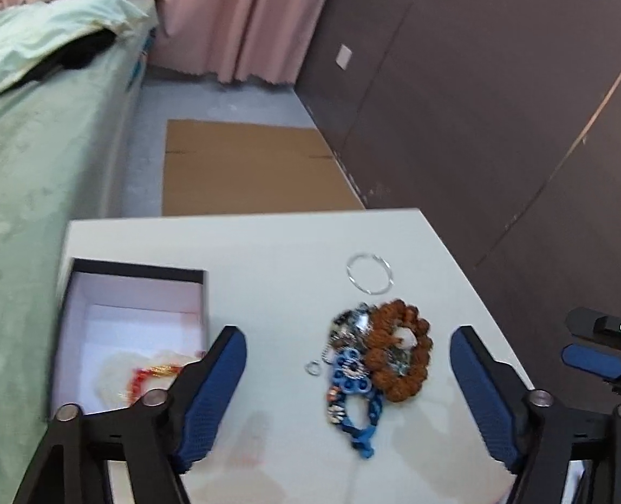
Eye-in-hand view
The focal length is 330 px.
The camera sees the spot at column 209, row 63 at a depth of 1396 millimetres.
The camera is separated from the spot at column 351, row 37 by 1160 millimetres.
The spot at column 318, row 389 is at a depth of 250 millimetres.
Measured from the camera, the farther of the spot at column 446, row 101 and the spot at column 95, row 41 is the spot at column 446, row 101.
